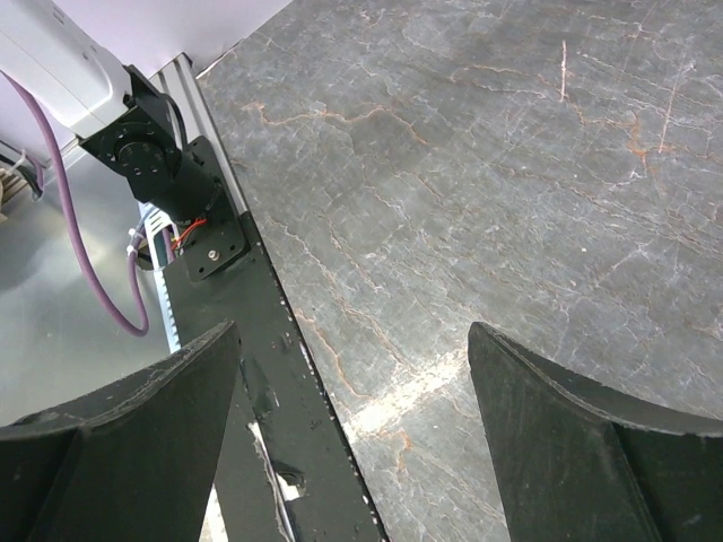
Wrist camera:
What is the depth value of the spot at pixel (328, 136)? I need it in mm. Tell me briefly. The depth of the spot at pixel (328, 136) is 461 millimetres.
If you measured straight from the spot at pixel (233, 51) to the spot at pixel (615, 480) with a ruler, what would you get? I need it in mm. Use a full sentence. The distance separating the spot at pixel (233, 51) and the spot at pixel (615, 480) is roughly 672 millimetres.
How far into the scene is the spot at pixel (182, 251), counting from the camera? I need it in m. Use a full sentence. From where the picture was taken, the spot at pixel (182, 251) is about 0.470 metres away.
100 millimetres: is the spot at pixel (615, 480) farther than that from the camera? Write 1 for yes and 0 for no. 0
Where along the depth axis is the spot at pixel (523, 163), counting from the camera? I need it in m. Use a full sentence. The spot at pixel (523, 163) lies at roughly 0.358 metres from the camera.
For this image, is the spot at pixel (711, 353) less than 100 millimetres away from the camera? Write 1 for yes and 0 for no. 0
